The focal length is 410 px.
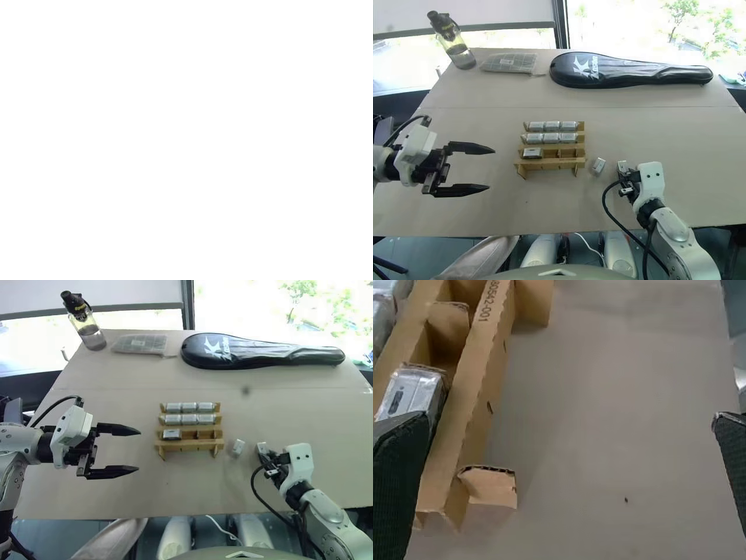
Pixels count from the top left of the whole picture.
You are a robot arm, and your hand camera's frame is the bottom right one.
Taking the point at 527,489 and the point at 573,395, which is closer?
the point at 527,489

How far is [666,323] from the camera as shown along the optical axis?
0.290 m

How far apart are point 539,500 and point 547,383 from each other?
0.077 metres

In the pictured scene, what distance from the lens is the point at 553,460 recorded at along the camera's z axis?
0.224 metres

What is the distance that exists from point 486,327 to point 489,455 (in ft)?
0.235

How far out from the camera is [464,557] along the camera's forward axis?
0.629 ft

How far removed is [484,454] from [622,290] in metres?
0.167

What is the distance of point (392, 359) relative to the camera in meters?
0.216

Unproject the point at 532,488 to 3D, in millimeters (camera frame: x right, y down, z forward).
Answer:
(-14, 35, 213)

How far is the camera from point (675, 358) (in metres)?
0.272

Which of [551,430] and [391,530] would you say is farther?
[551,430]

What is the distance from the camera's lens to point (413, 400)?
189 mm

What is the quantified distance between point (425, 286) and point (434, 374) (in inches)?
3.20

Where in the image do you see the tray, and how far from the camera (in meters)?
(496, 317), 0.231 meters

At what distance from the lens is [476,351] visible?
0.218 m

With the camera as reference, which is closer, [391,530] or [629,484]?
[391,530]

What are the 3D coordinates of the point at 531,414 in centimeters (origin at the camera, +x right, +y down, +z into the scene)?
(-1.7, -0.3, 24.0)

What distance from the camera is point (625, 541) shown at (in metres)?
0.203
